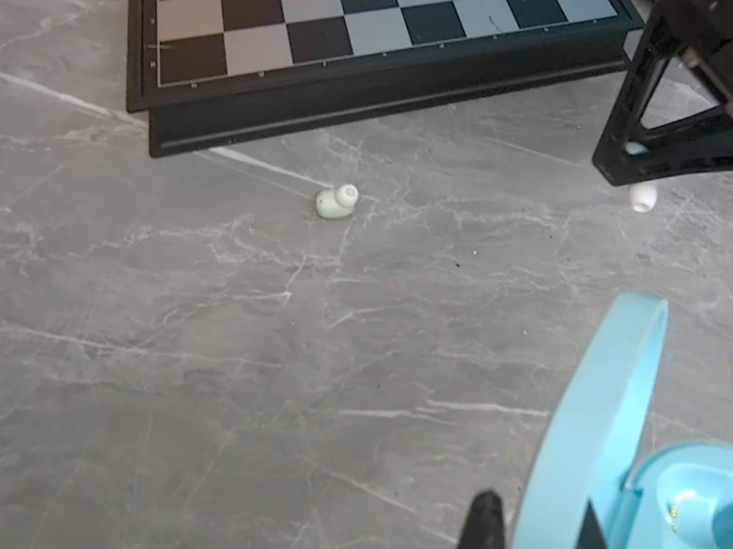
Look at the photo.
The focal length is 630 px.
Query: What's the camera's distance to point (538, 357), in millimetres? A rough figure will do.
Result: Close to 322 millimetres.
Query: If I drew a straight line from point (151, 346) to point (508, 4), how long would it be, in millimetres? A rough figure will do.
Result: roughly 279 millimetres
Query: Which object, point (2, 24) or point (423, 321), has more distance to the camera?
Result: Probably point (2, 24).
Query: Would point (721, 303) be farther from the viewpoint than point (508, 4)? True or false?
Result: False.
